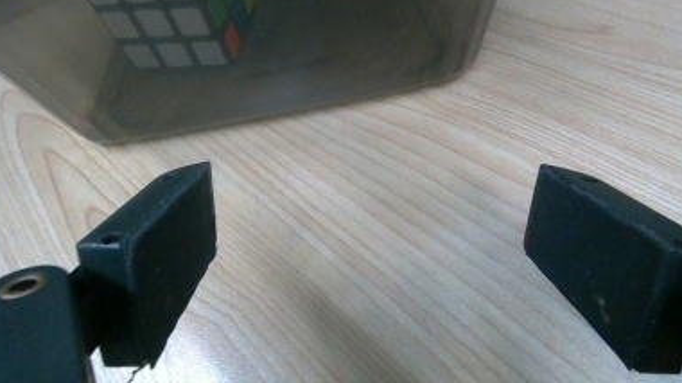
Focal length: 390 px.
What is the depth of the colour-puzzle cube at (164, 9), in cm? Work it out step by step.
True span ≈ 4.9 cm
Endpoints: (96, 9), (252, 9)
Apparent span = 252 - 96 = 156 px
Depth = focal length × true span / apparent span = 390 × 4.9 / 156 = 12.3 cm
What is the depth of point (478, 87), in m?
0.177
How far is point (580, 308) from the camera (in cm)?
8.0
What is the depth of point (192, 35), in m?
0.136
